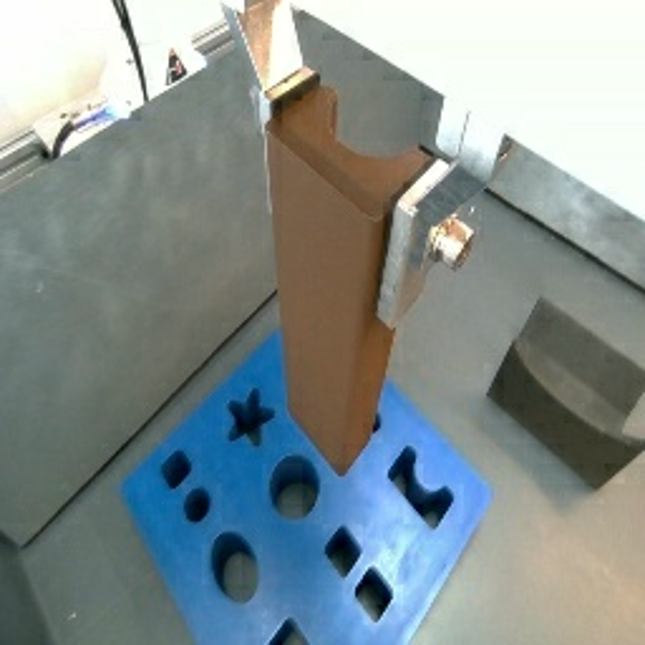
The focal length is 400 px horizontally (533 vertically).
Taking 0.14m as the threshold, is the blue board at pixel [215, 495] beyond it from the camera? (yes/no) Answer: Yes
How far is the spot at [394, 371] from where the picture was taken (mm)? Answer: It's about 444mm away.
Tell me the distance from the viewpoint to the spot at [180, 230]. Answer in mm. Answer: 392mm, roughly.
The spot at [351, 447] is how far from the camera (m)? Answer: It's 0.209m away.
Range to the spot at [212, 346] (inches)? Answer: Its depth is about 17.7in.
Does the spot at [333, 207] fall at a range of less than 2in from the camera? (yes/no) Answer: No
